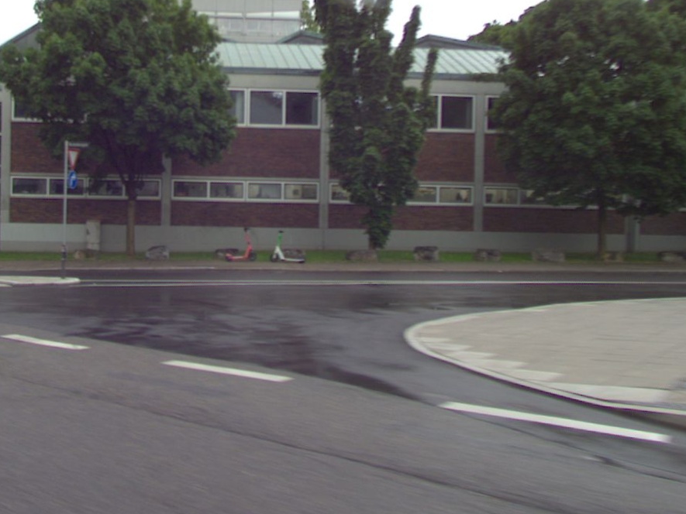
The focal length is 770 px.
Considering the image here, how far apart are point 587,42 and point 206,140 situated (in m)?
14.8

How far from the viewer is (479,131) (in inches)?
1450

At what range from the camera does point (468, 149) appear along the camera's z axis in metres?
36.7

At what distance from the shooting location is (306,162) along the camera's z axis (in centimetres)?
3487

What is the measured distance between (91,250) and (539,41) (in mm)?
19946

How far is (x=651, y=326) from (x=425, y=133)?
17.9 meters

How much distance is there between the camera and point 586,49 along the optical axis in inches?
1198

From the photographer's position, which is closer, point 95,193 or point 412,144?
point 412,144

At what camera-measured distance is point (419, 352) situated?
37.3 feet

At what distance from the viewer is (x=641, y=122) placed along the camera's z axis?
29.4 metres

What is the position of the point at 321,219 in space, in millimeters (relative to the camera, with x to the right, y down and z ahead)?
(-1029, -1639, 35187)

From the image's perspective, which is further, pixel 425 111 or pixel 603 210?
pixel 603 210

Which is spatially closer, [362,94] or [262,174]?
[362,94]

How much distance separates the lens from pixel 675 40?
30.1 m

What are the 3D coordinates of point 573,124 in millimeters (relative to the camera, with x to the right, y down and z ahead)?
(8225, -4783, 30312)

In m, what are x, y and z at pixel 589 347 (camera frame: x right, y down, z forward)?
(3.33, 1.20, 11.78)

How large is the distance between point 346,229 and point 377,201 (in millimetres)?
6181

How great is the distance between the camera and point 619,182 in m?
30.8

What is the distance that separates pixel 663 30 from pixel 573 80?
379 centimetres

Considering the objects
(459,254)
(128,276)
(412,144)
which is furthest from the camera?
(459,254)

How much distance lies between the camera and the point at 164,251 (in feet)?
110

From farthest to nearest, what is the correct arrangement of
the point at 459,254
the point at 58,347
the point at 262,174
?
1. the point at 459,254
2. the point at 262,174
3. the point at 58,347

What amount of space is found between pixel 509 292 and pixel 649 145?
442 inches
